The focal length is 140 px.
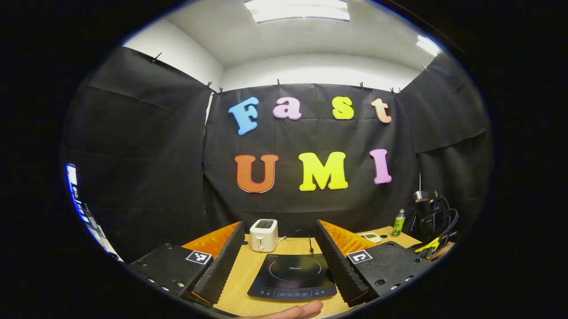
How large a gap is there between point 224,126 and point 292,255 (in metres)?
1.115

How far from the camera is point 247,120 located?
1.075 meters

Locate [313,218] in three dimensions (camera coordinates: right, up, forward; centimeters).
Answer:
(21.1, -43.9, 88.2)

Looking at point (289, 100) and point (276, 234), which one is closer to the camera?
point (276, 234)

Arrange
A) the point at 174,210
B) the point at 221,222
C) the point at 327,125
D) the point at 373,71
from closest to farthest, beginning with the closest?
the point at 174,210, the point at 221,222, the point at 327,125, the point at 373,71

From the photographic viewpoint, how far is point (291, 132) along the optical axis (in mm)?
1046

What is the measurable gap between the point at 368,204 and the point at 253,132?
1.053m

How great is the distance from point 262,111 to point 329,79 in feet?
4.365

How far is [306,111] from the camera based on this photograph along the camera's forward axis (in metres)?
1.085

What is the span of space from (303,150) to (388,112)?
968mm

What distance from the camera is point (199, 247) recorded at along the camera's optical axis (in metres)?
0.077

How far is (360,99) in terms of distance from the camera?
1088 millimetres

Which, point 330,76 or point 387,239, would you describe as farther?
point 330,76

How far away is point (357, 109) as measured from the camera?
3.472ft

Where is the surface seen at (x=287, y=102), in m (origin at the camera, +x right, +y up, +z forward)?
(0.037, 0.572, 1.116)

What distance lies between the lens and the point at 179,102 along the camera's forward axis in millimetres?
741

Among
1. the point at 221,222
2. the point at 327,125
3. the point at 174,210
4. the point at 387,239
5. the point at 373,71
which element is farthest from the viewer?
the point at 373,71

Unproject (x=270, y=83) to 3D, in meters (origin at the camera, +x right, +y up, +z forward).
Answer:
(-0.126, 0.858, 1.187)

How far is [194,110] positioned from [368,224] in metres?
1.656

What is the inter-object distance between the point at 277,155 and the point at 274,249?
690 millimetres

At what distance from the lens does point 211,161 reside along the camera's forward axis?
3.168 ft

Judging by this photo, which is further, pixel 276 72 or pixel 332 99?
pixel 276 72

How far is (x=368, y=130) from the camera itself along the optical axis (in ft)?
3.198
